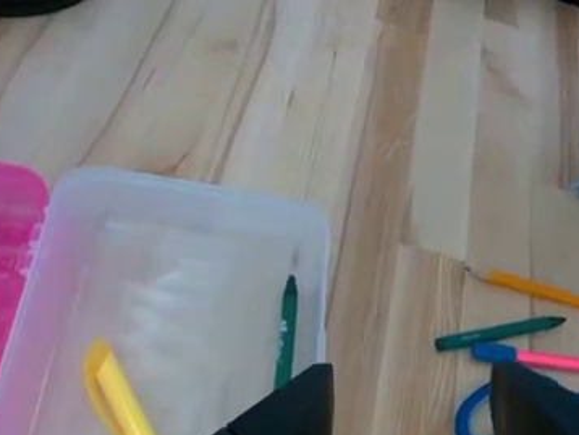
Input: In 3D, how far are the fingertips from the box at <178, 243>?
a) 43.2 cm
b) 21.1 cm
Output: b) 21.1 cm
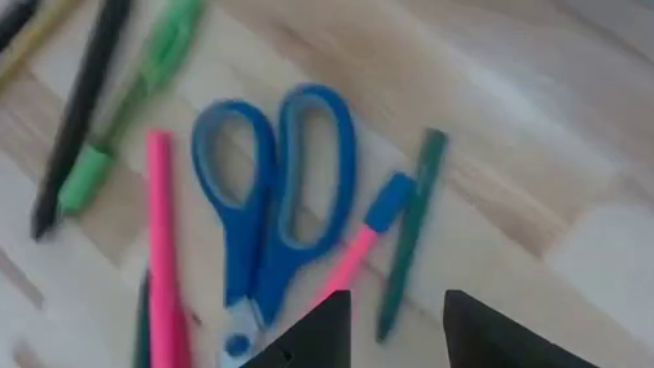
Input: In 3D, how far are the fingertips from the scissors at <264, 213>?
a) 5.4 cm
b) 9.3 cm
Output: b) 9.3 cm
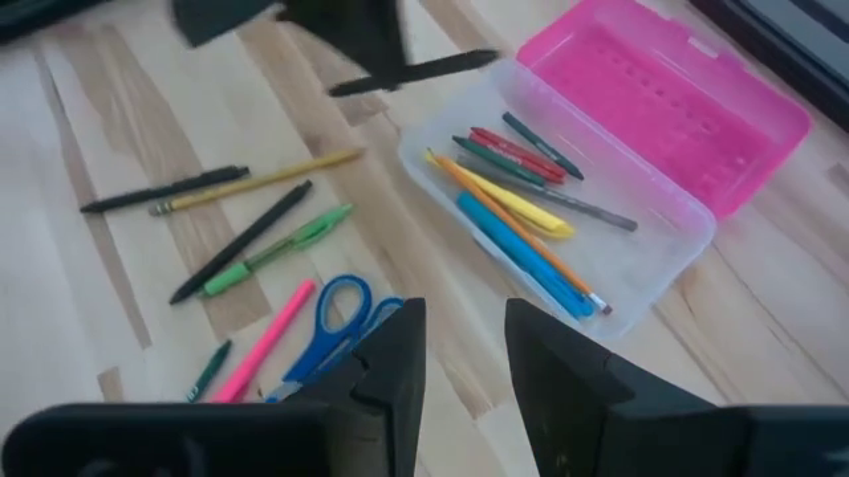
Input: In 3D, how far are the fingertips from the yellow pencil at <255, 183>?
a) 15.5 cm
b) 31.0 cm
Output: b) 31.0 cm
